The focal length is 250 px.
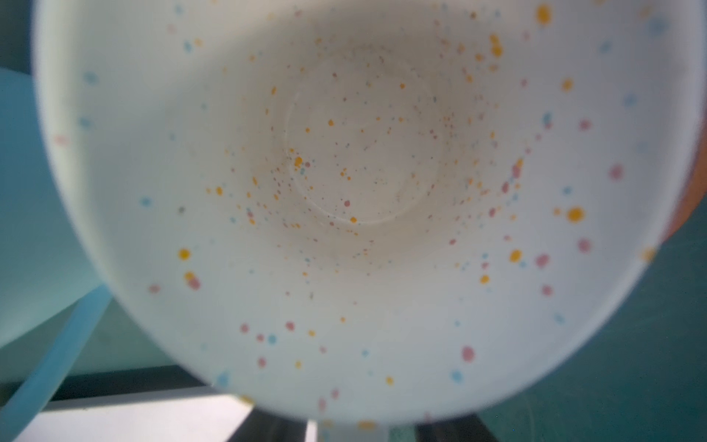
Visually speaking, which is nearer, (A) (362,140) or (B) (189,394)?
(A) (362,140)

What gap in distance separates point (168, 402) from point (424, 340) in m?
0.212

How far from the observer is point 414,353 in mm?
54

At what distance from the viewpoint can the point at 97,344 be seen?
165 mm

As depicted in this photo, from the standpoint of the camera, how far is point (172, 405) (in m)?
0.173

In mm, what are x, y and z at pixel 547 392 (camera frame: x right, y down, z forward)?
(128, 118, 165)

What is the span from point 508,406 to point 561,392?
35 mm

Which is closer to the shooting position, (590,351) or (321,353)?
(321,353)

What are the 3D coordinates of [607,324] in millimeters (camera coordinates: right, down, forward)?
(156, 70, 153)

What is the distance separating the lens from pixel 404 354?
55 mm

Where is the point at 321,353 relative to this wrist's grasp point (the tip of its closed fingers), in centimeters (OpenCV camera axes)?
(-0.7, -1.7, -3.6)

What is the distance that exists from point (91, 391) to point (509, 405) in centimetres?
28.8

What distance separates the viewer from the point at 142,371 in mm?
169

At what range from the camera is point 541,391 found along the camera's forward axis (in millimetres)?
165

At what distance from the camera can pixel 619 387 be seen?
0.163m

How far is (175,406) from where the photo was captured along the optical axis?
0.173m

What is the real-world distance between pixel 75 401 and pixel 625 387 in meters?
0.370

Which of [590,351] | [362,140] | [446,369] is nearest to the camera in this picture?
[446,369]

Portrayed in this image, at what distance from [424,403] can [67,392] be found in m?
0.264

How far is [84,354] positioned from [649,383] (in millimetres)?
375

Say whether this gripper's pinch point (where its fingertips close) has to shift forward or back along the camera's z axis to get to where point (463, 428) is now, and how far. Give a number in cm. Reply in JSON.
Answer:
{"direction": "back", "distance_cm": 3.9}

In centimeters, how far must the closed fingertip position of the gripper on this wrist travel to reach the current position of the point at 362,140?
7.9

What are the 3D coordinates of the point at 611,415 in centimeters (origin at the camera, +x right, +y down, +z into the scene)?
(17.4, 13.5, 16.8)

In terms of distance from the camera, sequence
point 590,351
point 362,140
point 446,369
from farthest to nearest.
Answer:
point 590,351, point 362,140, point 446,369

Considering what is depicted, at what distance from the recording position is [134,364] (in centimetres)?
16.8

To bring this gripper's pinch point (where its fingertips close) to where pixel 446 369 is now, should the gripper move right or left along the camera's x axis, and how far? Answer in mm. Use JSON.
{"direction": "right", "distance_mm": 19}
